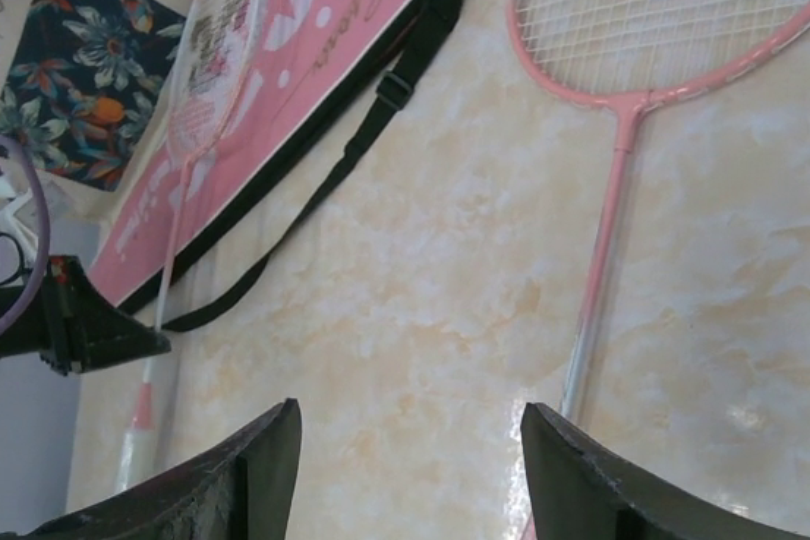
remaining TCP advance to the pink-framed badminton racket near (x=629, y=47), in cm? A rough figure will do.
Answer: Around 23 cm to go.
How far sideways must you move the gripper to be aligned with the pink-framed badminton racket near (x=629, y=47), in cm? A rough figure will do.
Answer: 11 cm right.
